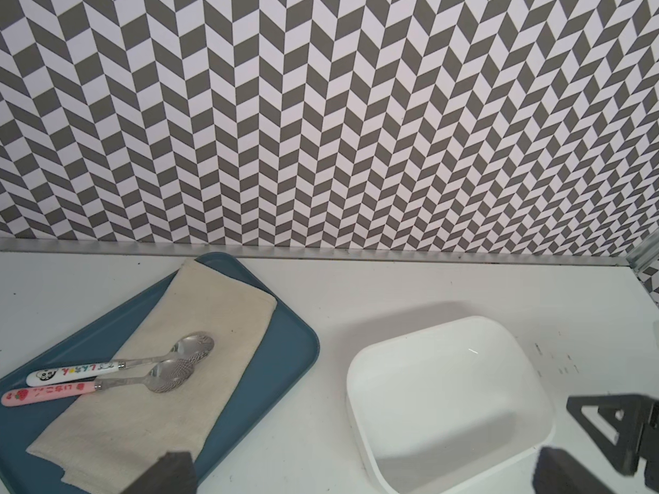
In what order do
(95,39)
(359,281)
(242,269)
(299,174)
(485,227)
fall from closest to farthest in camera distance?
(95,39)
(299,174)
(242,269)
(359,281)
(485,227)

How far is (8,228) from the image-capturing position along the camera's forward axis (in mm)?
493

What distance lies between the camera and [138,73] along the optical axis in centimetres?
36.9

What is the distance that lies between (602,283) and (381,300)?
0.47m

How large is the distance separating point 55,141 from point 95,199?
83mm

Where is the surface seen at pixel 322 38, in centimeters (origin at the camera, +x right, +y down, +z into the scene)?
(-0.6, -20.0, 36.5)

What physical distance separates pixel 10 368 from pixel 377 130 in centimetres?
50.4

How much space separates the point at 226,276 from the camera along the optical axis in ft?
1.61

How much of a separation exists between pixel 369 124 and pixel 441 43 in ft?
0.37

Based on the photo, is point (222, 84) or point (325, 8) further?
point (222, 84)

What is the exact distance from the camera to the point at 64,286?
0.48 metres

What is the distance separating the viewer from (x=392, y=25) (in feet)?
1.20

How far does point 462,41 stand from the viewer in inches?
15.20

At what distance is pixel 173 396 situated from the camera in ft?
1.36

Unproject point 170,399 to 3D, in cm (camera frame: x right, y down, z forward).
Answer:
(-18.0, 16.3, 41.1)

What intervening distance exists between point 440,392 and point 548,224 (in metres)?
0.36

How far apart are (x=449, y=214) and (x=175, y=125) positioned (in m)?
0.42

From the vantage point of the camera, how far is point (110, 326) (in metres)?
0.46

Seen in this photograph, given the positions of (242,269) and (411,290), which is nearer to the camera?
(242,269)

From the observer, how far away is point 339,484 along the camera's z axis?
40.2 centimetres

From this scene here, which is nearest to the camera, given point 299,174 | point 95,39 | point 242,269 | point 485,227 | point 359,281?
point 95,39

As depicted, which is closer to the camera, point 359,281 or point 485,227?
point 359,281

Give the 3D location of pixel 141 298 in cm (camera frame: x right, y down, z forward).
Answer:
(-24.9, 6.5, 48.2)
